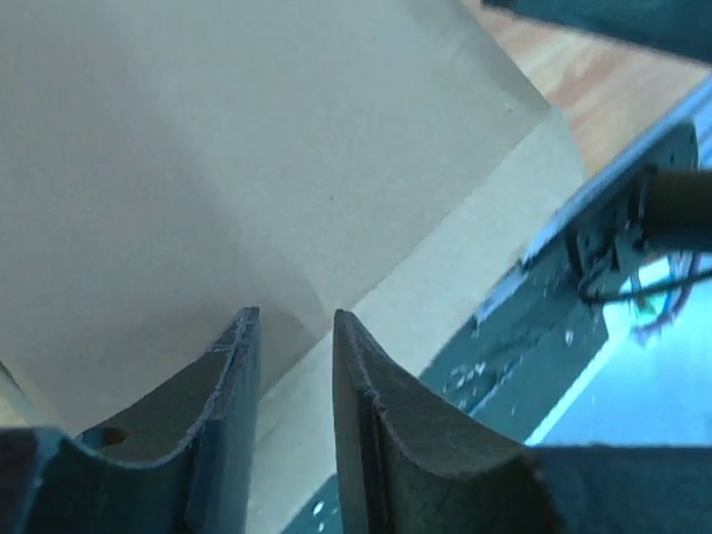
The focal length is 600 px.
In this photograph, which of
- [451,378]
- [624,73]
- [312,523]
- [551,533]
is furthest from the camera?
[624,73]

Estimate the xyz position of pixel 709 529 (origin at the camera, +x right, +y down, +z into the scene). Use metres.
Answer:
(0.018, 0.014, 0.033)

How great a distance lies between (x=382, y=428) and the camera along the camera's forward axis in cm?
7.9

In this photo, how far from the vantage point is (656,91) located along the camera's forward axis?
0.482m

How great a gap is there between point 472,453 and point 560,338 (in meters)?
0.361

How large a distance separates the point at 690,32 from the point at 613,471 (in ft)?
0.637

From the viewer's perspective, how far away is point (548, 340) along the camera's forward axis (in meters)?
0.400

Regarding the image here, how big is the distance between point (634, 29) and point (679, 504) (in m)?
0.188

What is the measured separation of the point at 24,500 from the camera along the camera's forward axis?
0.098 feet

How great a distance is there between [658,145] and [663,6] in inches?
12.82

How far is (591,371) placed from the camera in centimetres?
44.4

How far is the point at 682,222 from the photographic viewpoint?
16.73 inches

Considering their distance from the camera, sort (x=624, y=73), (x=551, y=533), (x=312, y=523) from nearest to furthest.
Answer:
(x=551, y=533)
(x=312, y=523)
(x=624, y=73)

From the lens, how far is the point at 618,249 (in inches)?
17.03

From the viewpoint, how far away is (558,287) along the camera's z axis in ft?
1.337

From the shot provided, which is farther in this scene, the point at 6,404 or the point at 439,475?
the point at 6,404

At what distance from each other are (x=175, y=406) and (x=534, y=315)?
33.7 cm

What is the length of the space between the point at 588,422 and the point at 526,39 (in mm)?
274

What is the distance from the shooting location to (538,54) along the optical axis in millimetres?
372

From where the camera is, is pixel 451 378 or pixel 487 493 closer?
pixel 487 493

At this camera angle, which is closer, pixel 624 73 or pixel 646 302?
pixel 624 73

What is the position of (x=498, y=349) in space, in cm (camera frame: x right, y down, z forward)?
(8.5, 4.9, 36.9)

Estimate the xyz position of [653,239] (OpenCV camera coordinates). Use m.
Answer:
(0.212, -0.020, 0.446)
